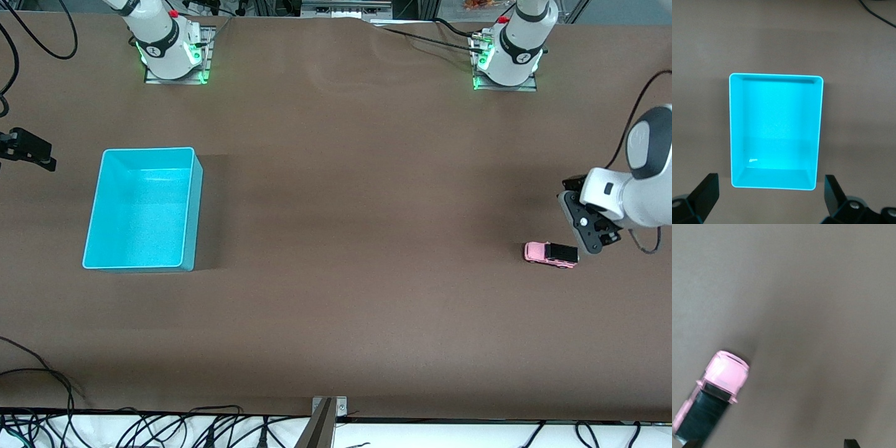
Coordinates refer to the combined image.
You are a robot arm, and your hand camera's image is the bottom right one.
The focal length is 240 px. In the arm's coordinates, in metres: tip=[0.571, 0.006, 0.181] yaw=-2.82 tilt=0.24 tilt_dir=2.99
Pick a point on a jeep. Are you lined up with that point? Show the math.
Jeep: pixel (711, 396)
Spot straight below the gripper: (753, 374)
Error right in the picture ~ -0.055 m
Error up in the picture ~ -0.016 m
Picture right, in the arm's axes = (cos(yaw), sin(yaw)) = (cos(-2.82), sin(-2.82)) = (-0.949, -0.316)
Picture up, in the arm's axes = (-sin(yaw), cos(yaw)) = (0.316, -0.949)
Move = error right * picture right + error up * picture up = -0.055 * (-0.949, -0.316) + (-0.016) * (0.316, -0.949) = (0.047, 0.033) m
Target = tip + move = (0.571, 0.006) + (0.047, 0.033) = (0.618, 0.039) m
Distance to move = sqrt(0.047**2 + 0.033**2) = 0.057 m
Lined up (within 0.02 m)? 0.057 >= 0.02, so no
